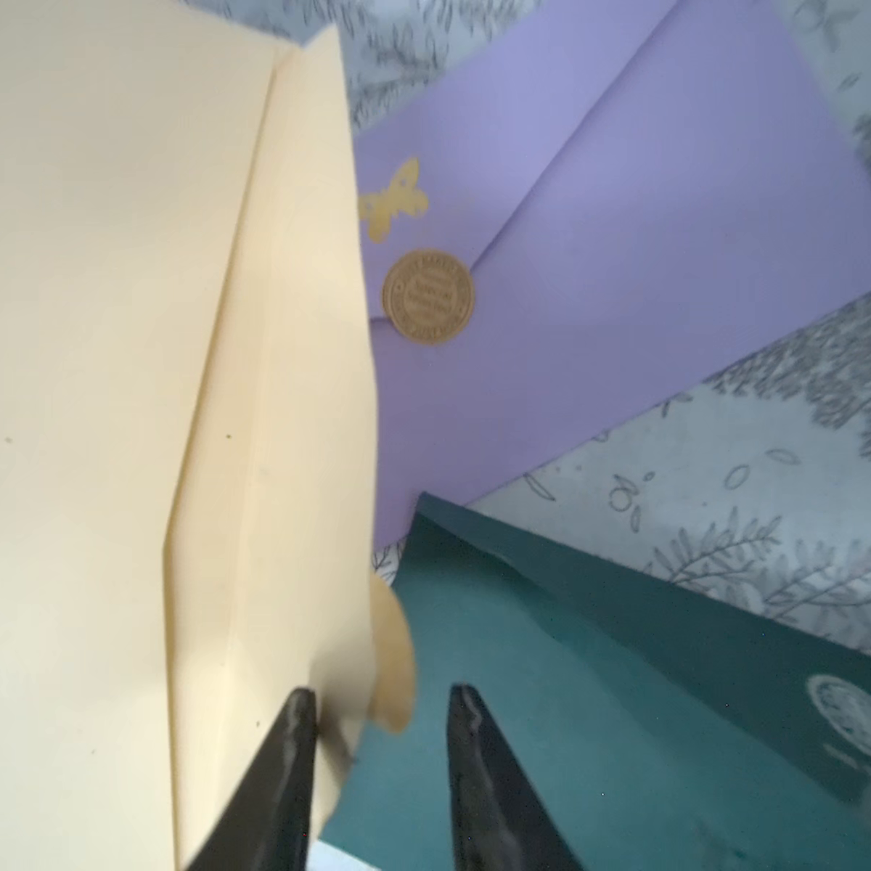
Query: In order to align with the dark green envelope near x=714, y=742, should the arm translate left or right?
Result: Right
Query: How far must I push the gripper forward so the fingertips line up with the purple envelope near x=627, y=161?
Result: 9.2cm
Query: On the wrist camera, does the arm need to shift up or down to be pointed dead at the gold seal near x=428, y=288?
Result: Up
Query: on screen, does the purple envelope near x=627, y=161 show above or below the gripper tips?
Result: Above
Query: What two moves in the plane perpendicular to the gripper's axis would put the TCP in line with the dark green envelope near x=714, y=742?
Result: 9.0cm to the right; 4.1cm down
